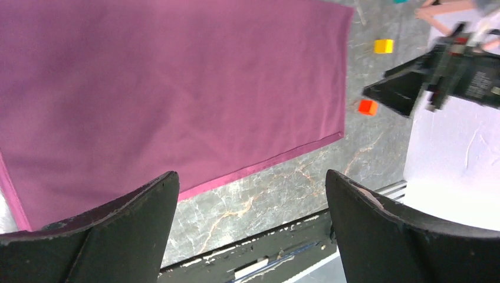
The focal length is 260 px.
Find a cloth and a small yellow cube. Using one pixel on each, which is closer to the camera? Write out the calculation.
Cloth: pixel (153, 86), depth ~ 26.6 cm
Small yellow cube: pixel (384, 44), depth ~ 51.1 cm
Compare the depths: 26.6 < 51.1
Closer: cloth
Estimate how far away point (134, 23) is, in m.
0.24
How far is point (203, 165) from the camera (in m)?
0.32
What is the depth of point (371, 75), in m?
0.54
